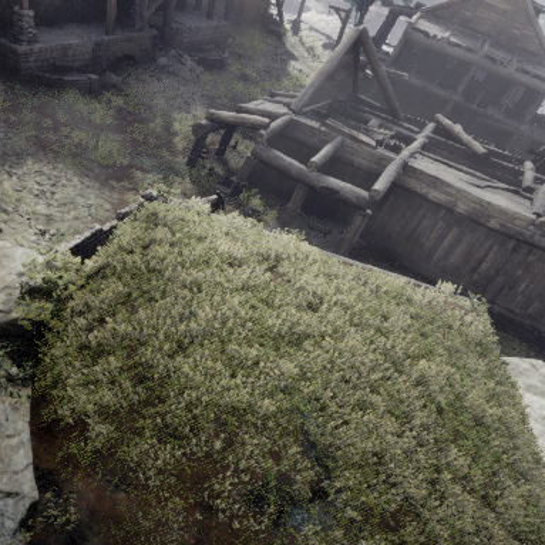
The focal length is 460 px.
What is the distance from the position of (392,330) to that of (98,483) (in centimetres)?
561

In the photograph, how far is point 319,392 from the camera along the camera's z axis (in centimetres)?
710

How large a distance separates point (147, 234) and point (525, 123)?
94.7ft

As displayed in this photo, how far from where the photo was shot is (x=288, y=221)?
16.9 m

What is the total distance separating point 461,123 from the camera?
33.3 m

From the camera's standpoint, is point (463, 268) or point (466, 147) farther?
point (466, 147)

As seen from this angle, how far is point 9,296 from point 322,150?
12.2m

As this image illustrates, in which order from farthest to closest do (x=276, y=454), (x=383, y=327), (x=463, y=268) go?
(x=463, y=268) > (x=383, y=327) > (x=276, y=454)

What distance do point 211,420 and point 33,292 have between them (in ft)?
13.1

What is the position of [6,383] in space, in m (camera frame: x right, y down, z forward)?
(-3.96, 1.65, 6.20)

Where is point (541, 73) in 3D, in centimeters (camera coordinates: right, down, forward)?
(1530, -1157, 2966)

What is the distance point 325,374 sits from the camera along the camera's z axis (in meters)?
7.23

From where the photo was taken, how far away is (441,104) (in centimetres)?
3297

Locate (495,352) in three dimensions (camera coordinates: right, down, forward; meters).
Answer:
(4.36, 1.61, 9.87)

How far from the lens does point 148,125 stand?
63.1 ft

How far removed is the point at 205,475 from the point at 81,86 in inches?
696

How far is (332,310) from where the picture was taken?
832 cm

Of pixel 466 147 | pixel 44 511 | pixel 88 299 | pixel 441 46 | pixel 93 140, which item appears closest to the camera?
pixel 44 511

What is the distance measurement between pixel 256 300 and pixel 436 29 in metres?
29.2

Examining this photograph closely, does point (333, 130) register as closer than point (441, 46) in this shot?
Yes

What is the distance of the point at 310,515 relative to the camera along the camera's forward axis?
5850mm

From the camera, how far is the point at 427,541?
6.34m
